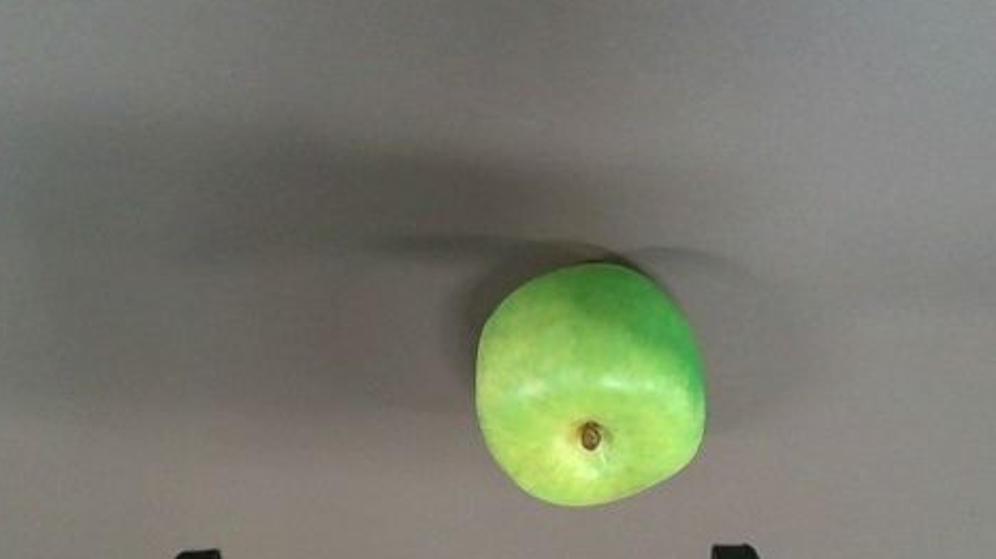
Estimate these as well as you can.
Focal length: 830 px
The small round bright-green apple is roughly 77 millimeters across.
